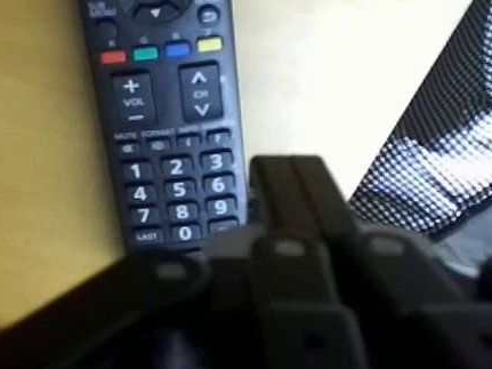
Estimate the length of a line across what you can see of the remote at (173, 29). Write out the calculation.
Physical size ≈ 4.8 cm
Edge pixels: (86, 41), (232, 22)
Apparent size = sqrt((232 - 86)^2 + (41 - 22)^2) = 147 px
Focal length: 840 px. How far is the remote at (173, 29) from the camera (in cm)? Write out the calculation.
Depth = focal length * physical size / apparent size = 840 * 4.8 / 147 = 27.4 cm
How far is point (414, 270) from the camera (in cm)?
12.1
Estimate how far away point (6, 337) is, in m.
0.105
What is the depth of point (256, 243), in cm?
12.8
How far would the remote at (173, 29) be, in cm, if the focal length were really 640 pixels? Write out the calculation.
Depth = focal length * physical size / apparent size = 640 * 4.8 / 147 = 20.9 cm
